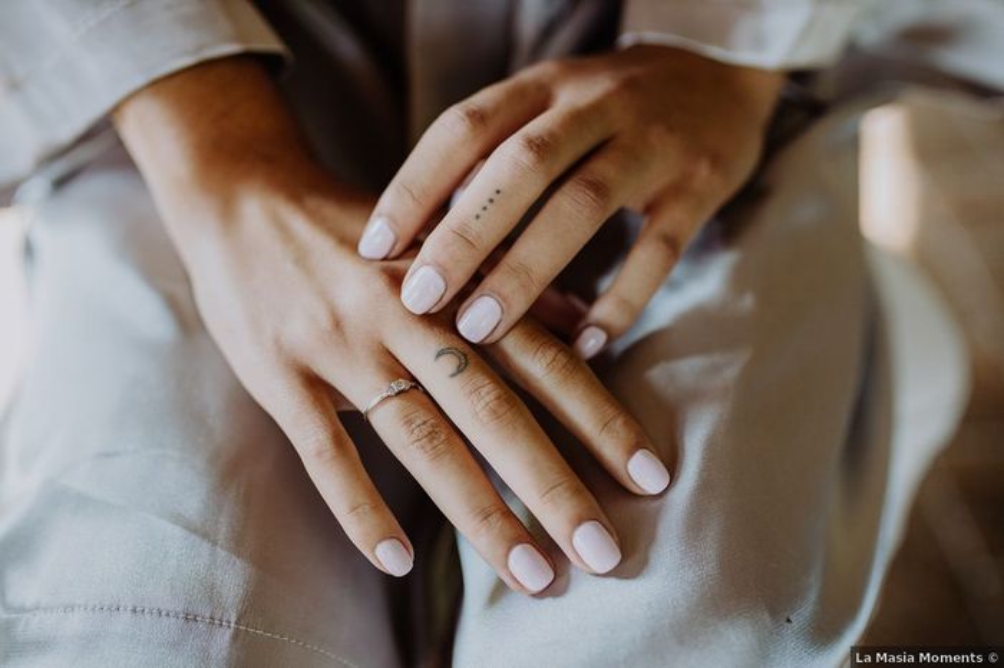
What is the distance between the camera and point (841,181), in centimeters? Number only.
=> 48.5
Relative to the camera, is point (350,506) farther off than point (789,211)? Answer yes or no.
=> no
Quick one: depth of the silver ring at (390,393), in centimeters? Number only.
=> 39.0
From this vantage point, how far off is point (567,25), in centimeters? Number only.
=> 50.0
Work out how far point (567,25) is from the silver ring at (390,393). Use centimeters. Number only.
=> 18.6
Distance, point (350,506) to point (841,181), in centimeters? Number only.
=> 22.9
